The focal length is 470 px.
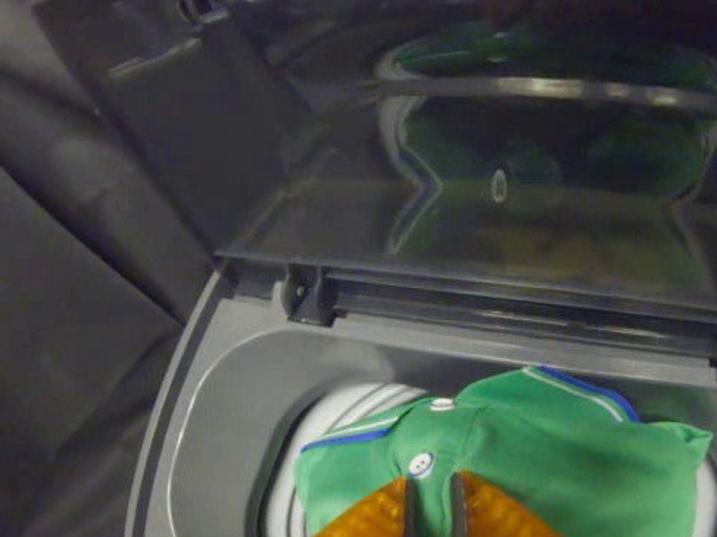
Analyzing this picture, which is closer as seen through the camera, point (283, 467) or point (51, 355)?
point (283, 467)

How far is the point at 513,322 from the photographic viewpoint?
0.205 m

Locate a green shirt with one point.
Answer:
(566,464)

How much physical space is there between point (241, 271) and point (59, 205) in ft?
2.452

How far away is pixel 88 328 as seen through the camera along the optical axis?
880 mm

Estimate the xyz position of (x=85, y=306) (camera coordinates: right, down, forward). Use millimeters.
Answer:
(-582, 78, 863)

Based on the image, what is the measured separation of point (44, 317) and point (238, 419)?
0.782m

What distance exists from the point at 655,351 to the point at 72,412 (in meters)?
1.121

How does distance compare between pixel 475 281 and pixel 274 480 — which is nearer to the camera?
pixel 475 281

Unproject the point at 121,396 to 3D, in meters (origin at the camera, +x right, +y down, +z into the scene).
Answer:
(-0.585, 0.335, 0.989)

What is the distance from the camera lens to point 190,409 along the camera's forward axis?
9.56 inches

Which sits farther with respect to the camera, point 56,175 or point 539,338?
point 56,175

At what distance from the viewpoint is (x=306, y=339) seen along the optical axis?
0.253 m

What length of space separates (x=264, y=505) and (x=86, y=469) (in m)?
1.014

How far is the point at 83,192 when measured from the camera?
787 millimetres

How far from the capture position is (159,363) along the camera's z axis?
1.061m

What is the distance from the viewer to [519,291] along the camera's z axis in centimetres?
19.8

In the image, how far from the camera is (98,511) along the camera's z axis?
896 millimetres
